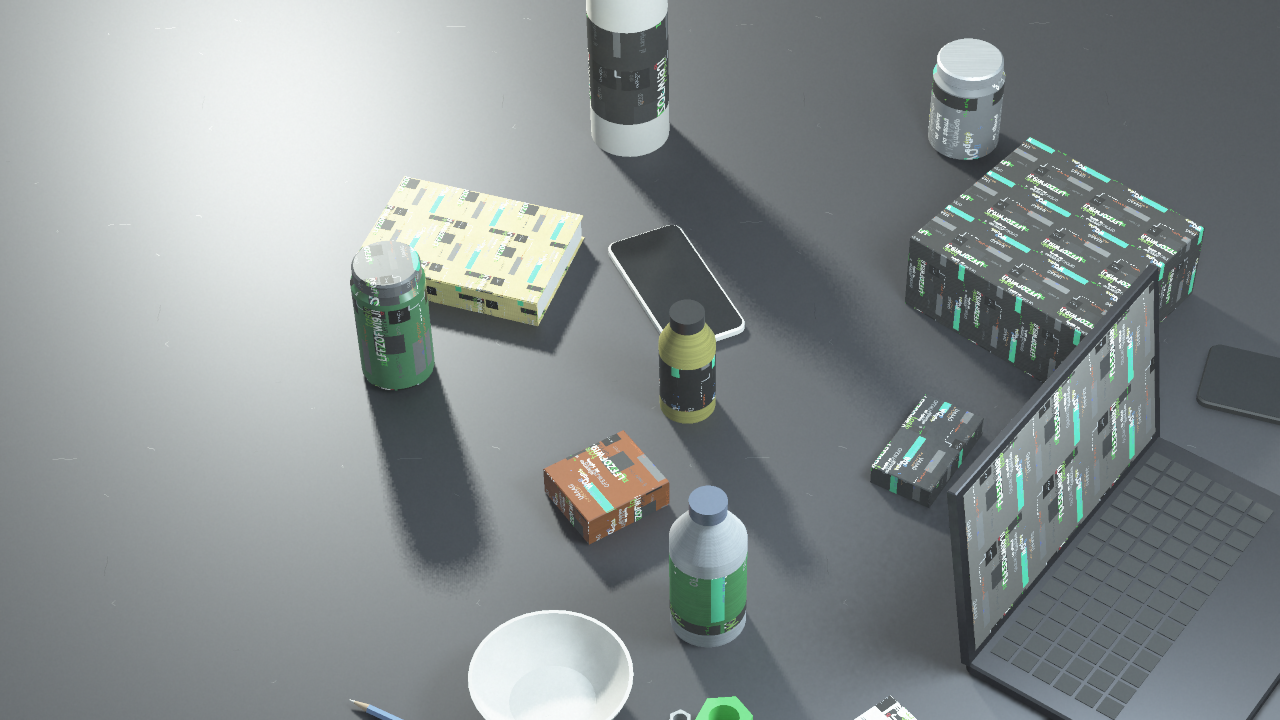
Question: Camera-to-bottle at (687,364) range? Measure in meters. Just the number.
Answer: 2.12

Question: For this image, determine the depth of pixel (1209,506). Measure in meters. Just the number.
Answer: 2.08

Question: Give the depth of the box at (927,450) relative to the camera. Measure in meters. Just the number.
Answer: 2.12

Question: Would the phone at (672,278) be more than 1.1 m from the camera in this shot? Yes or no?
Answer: Yes.

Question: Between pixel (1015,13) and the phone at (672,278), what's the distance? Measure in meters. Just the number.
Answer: 0.53

